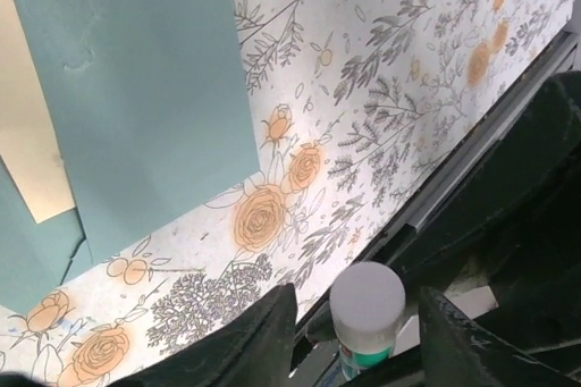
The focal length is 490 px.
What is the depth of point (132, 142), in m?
0.20
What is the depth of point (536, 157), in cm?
13.5
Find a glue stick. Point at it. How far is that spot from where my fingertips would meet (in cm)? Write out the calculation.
Where the fingertips would meet: pixel (354, 296), depth ≈ 14.9 cm
Glue stick: pixel (368, 297), depth ≈ 12.9 cm
Forward = object depth - fingertip depth = 12.9 - 14.9 = -2.0 cm
Right of the fingertips ≈ 0.4 cm
Down from the fingertips ≈ -0.2 cm
Straight-line distance = √(forward² + right² + down²) = √((-2.0)² + 0.4² + (-0.2)²) = 2.0 cm
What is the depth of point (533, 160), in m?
0.14
